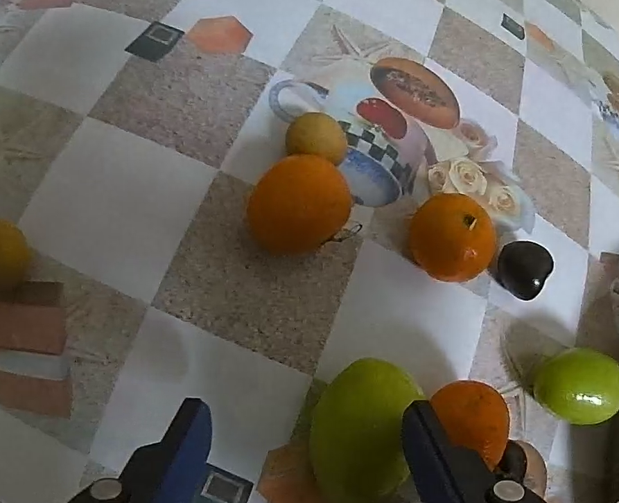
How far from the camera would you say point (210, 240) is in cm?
16.2

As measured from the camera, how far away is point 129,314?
0.146 meters

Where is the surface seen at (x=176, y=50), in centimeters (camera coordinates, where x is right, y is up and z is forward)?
(-6.3, 9.8, 18.3)

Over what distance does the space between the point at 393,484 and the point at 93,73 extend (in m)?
0.210

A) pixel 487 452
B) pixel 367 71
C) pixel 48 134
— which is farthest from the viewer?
pixel 367 71

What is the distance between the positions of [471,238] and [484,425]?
0.071 metres

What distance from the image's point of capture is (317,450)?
4.97 inches

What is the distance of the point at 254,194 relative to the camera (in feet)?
0.479

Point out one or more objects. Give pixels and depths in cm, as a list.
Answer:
- green mango (360,447): 12.0 cm

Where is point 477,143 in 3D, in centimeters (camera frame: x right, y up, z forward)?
(9.0, 6.0, 21.3)

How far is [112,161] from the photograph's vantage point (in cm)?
16.1

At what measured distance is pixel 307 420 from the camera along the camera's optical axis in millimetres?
151

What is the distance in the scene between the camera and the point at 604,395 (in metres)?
0.154

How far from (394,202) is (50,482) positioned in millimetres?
184

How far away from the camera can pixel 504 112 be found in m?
0.228

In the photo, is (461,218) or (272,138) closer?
(461,218)

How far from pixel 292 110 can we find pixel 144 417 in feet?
0.471

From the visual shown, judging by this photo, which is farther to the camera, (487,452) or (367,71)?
(367,71)
